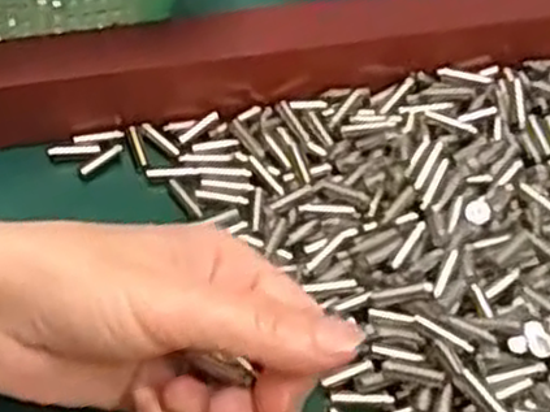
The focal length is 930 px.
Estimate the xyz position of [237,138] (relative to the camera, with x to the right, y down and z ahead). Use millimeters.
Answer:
(-17, -28, 391)

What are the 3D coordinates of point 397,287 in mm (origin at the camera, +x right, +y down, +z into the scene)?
(40, 28, 344)

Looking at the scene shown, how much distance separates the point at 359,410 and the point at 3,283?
0.138 m

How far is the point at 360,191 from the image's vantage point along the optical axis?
377mm

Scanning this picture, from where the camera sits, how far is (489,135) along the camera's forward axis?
40.4 cm

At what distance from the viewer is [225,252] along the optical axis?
11.43 inches

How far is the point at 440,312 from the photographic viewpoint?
33.9 centimetres

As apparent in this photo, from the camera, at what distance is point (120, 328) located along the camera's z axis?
0.843ft

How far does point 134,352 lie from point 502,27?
23.1cm

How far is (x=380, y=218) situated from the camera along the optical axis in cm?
37.2

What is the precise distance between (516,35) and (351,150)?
89 millimetres

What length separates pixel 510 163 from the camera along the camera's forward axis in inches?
15.63

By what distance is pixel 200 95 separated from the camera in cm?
39.0

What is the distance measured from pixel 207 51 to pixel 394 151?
8.3cm

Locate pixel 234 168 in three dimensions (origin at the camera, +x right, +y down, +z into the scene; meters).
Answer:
(-0.017, -0.015, 0.384)

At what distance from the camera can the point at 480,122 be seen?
16.01 inches

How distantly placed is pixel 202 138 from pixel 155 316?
147 mm
